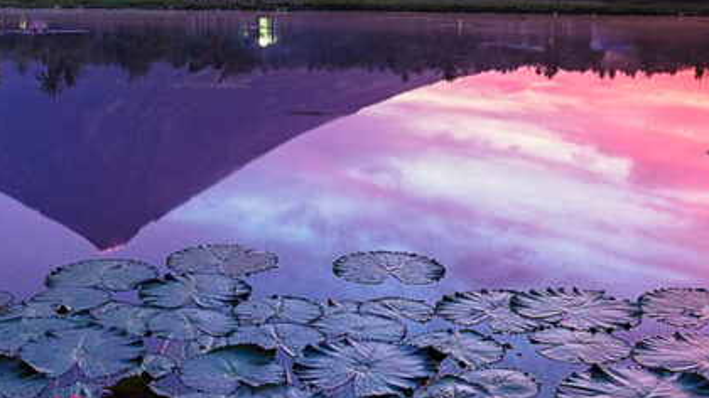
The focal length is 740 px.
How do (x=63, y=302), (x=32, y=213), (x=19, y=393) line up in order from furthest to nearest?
(x=32, y=213) → (x=63, y=302) → (x=19, y=393)

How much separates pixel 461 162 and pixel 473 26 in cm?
2786

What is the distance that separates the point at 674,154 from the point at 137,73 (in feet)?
29.4

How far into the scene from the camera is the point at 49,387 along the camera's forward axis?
9.72 feet

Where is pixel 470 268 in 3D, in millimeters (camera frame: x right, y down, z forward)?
(660, 386, 4548)

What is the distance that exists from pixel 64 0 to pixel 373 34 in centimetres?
3629

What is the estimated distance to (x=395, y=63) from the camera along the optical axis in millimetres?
16283

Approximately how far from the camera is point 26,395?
2.87m

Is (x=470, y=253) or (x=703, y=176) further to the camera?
(x=703, y=176)

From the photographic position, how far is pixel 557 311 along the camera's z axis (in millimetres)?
3900

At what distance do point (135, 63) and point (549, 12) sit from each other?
3943cm

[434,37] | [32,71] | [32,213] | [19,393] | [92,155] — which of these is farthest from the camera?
[434,37]

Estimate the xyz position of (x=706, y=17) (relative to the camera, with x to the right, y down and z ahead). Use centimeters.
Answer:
(2182, -1158, 4746)

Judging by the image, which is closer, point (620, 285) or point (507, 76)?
point (620, 285)

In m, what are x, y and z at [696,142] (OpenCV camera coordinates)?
(3.73, -0.68, 8.54)

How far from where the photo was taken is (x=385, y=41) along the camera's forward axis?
23.0 m

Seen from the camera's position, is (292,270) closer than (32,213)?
Yes

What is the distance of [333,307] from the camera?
12.6 feet

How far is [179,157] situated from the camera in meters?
7.00

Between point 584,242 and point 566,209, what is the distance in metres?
0.74

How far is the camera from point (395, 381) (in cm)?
313

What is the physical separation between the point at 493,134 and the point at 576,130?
1.08 metres

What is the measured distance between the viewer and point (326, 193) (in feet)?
19.7
